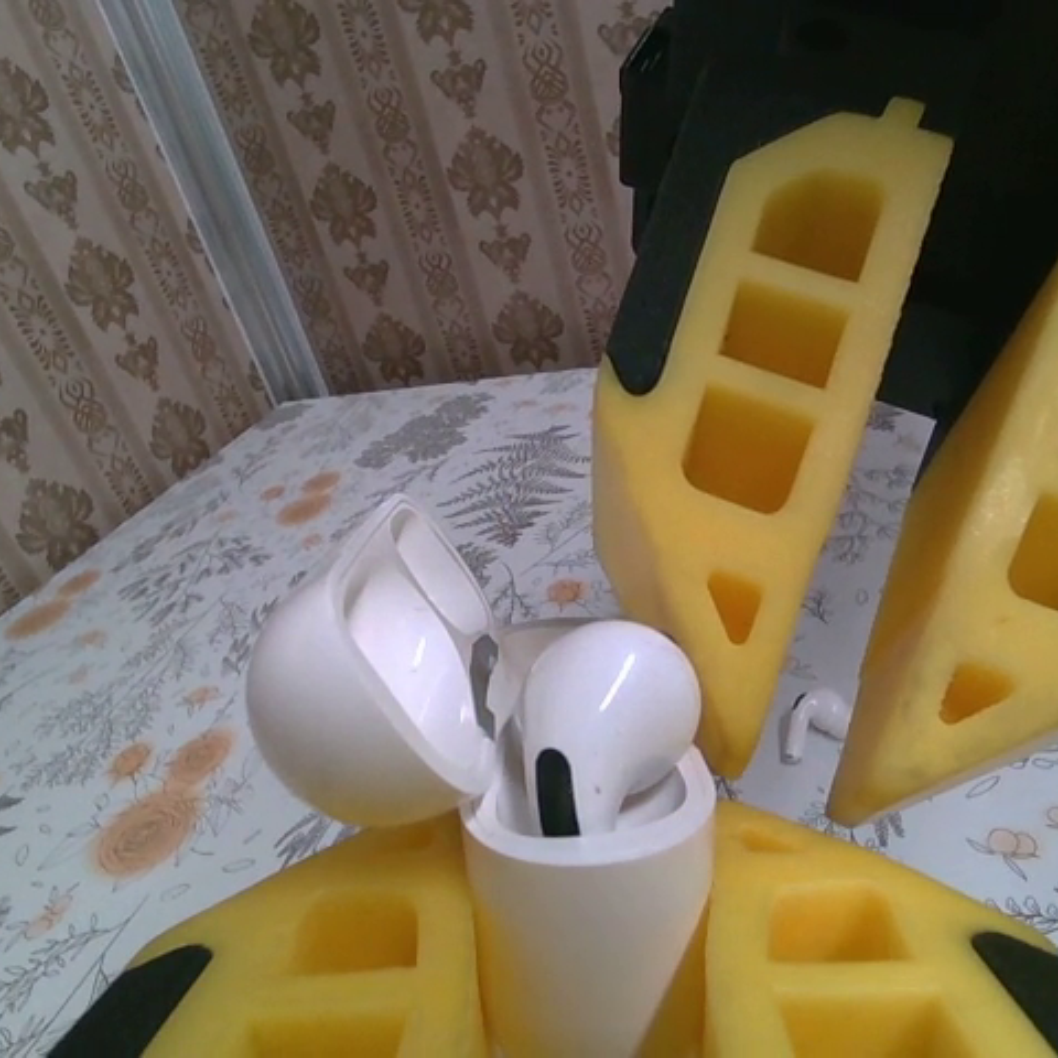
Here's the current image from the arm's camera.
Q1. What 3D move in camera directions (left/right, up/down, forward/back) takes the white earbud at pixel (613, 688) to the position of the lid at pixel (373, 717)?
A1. Left 0.018 m; down 0.000 m; back 0.009 m.

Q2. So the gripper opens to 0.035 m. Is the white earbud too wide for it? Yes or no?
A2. No.

